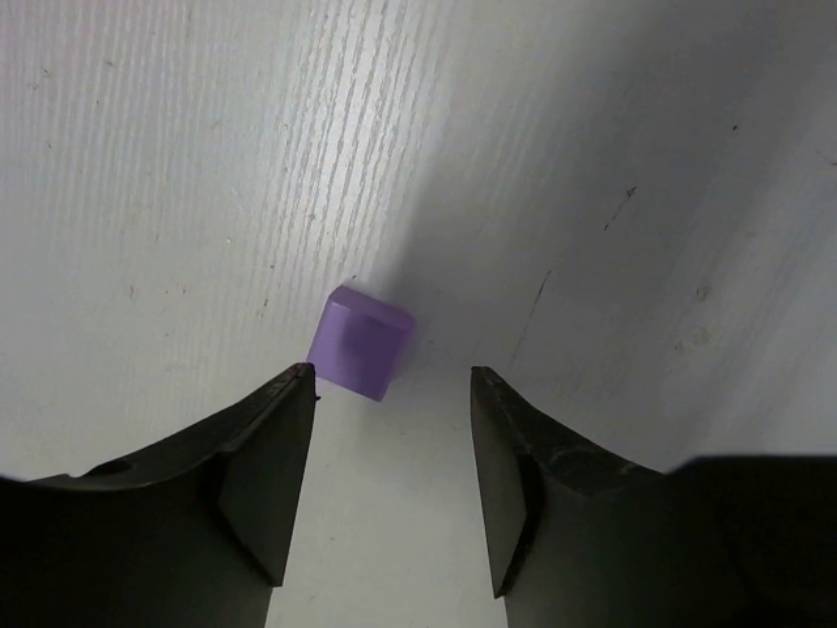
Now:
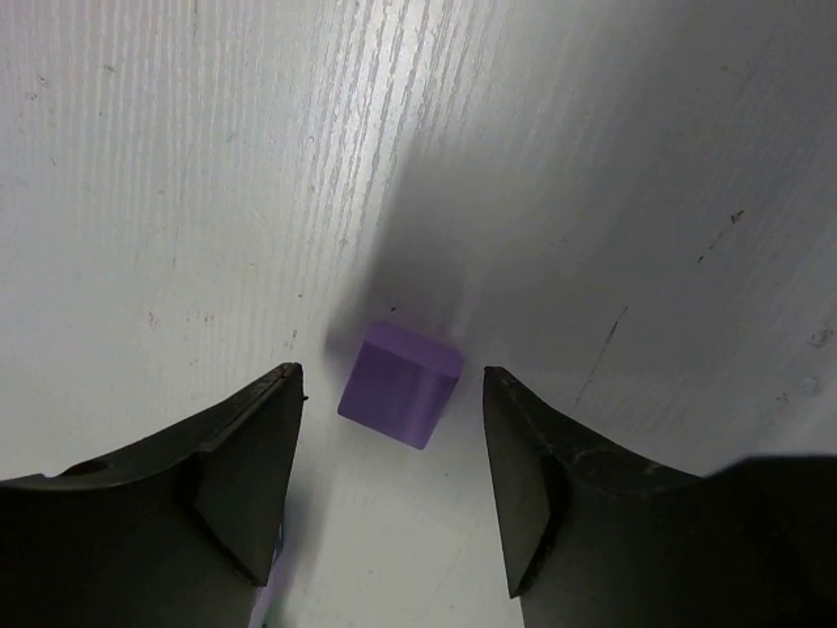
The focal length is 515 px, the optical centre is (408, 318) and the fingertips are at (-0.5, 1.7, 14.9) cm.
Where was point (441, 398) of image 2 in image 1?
[394, 353]
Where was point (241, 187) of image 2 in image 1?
[222, 169]
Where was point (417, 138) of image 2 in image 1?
[375, 126]
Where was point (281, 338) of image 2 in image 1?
[254, 306]
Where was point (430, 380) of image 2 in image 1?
[385, 338]
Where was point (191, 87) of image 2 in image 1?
[182, 80]
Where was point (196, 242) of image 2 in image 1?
[179, 219]
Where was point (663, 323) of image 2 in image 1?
[580, 284]
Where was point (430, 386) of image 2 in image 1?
[385, 343]
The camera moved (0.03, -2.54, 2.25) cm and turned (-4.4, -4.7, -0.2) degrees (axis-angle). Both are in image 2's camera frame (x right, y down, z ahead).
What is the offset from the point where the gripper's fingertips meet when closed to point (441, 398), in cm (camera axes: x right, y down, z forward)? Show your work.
In image 1: (394, 353)
Lens distortion: small
With the camera's turn undone = (394, 353) rotated by (4.4, 4.7, 0.2) degrees = (436, 313)
Parallax in y = 313 − 398 = -85 px
Pixels from centre = 313 − 318 = -5 px
Depth = (focal length × move down − pixels from centre × move ahead) ÷ parallax = (515 × (-2.54) − (-5) × 2.25) ÷ (-85) = (-1308.1 − (-11.25)) ÷ (-85) = -1296.85 ÷ (-85) = 15.3 cm
Right of the camera = (x − centre x) × depth ÷ focal length = (441 − 408) × 15.3 ÷ 515 = 1.0 cm
Down from the camera = (y − centre y) × depth ÷ focal length = (398 − 318) × 15.3 ÷ 515 = 2.4 cm
Offset = (right, down, depth) − fingertips = (1.0, 2.4, 15.3) − (-0.5, 1.7, 14.9) = (1.5, 0.7, 0.4) cm
Between the fingers? yes
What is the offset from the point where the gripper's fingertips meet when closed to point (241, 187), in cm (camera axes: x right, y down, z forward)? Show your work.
In image 1: (222, 169)
Lens distortion: small
With the camera's turn undone = (222, 169) rotated by (4.4, 4.7, 0.2) degrees = (265, 129)
Parallax in y = 129 − 187 = -58 px
Pixels from centre = 129 − 318 = -189 px
Depth = (focal length × move down − pixels from centre × move ahead) ÷ parallax = (515 × (-2.54) − (-189) × 2.25) ÷ (-58) = (-1308.1 − (-425.25)) ÷ (-58) = -882.85 ÷ (-58) = 15.2 cm
Right of the camera = (x − centre x) × depth ÷ focal length = (241 − 408) × 15.2 ÷ 515 = -4.9 cm
Down from the camera = (y − centre y) × depth ÷ focal length = (187 − 318) × 15.2 ÷ 515 = -3.9 cm
Offset = (right, down, depth) − fingertips = (-4.9, -3.9, 15.2) − (-0.5, 1.7, 14.9) = (-4.4, -5.6, 0.3) cm
Between the fingers? no
